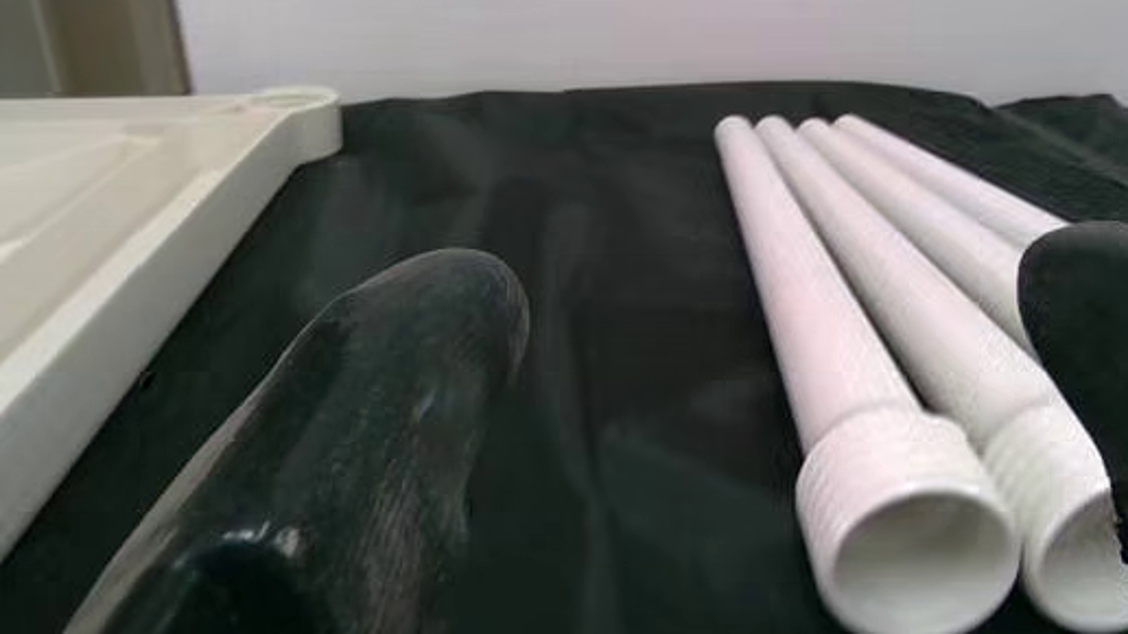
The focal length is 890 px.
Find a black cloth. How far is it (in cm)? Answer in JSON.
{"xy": [628, 584], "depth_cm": 21.7}
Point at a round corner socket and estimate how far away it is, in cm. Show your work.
Pixel: (930, 591)
Opposite edges: (810, 551), (1002, 501)
Size in pixels = √((1002 - 810)² + (551 - 501)²) = 198 px
Physical size ≈ 4.5 cm
Distance = focal length · physical size / size in pixels = 890 · 4.5 / 198 = 20.2 cm
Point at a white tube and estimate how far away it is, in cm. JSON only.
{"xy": [877, 562], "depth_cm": 21.0}
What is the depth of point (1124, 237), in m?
0.087
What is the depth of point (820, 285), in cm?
31.0
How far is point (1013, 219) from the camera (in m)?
0.375
